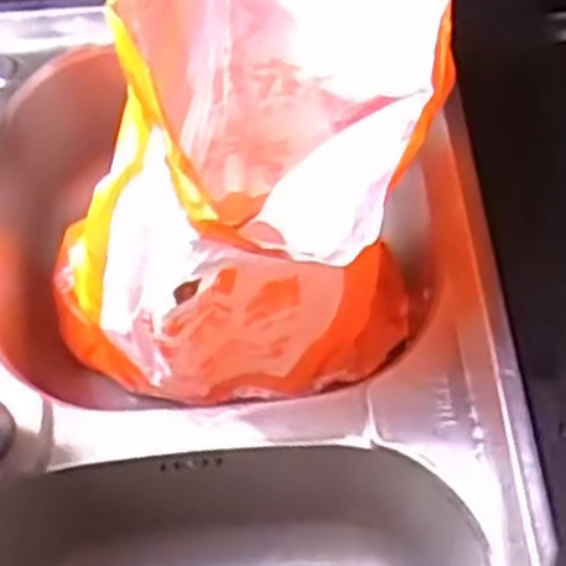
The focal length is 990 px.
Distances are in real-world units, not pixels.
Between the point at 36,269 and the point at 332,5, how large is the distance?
0.348 meters

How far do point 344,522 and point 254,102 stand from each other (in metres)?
0.321

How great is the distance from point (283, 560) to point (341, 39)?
1.253 feet

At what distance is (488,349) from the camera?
642mm

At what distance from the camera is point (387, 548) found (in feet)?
2.386

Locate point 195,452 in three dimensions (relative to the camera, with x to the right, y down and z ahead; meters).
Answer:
(-0.055, 0.106, 0.629)

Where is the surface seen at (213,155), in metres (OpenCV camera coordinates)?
(-0.056, -0.104, 0.794)

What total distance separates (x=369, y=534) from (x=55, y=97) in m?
0.401

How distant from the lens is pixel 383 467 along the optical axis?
0.640 meters

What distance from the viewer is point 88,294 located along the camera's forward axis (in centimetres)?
66.5

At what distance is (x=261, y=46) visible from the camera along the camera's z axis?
0.714m

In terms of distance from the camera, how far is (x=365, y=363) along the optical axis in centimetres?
80.7

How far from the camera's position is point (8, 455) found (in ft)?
2.073

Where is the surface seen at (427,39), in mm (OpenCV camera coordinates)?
(99, -168, 665)

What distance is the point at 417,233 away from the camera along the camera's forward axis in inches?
34.76

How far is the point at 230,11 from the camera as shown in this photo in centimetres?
68.5
